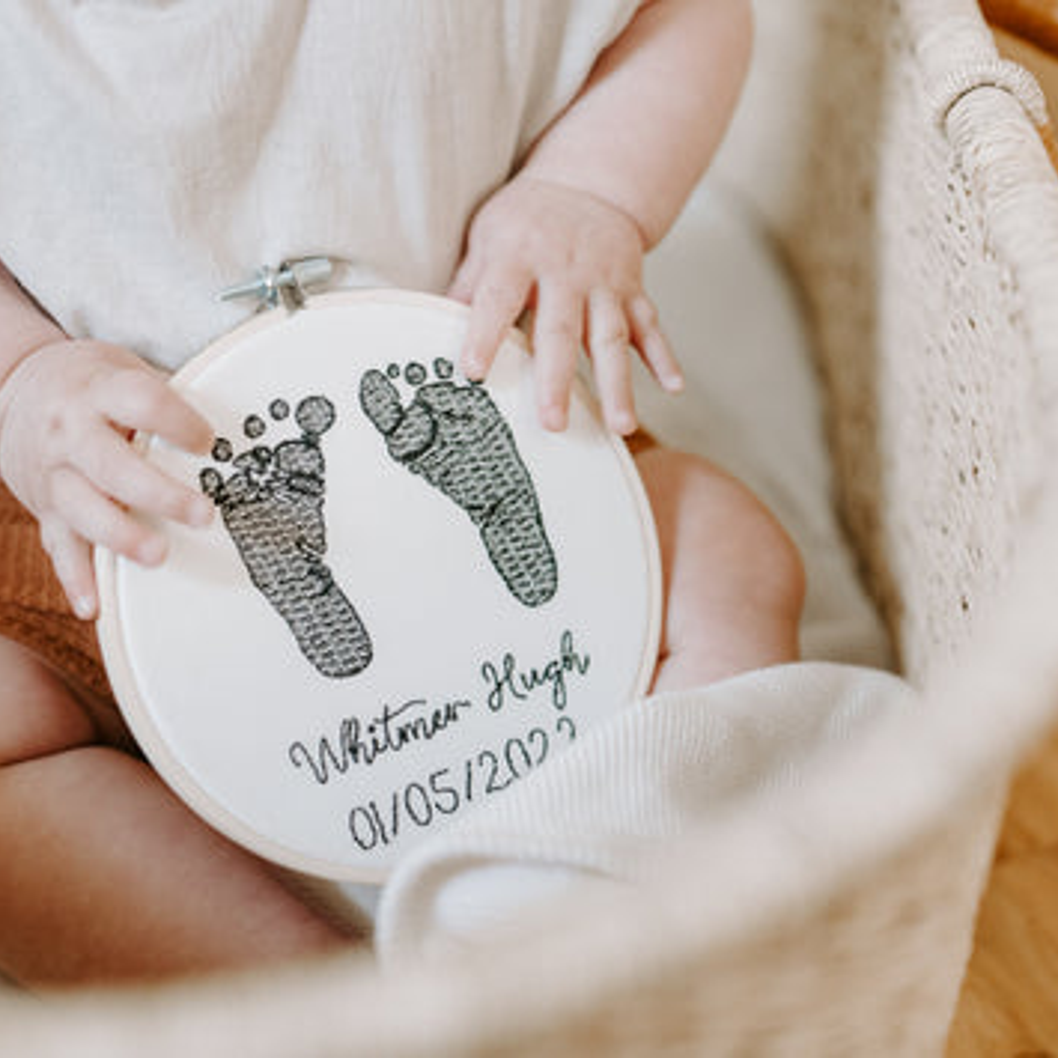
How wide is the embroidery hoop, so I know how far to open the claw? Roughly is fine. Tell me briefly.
Around 15 cm, I'd say.

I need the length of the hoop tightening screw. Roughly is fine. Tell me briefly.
Looks like 3 cm.

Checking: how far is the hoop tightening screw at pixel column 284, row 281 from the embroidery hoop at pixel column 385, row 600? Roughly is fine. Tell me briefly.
Best guess: 9 cm.

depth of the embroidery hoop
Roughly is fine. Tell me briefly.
About 61 cm.

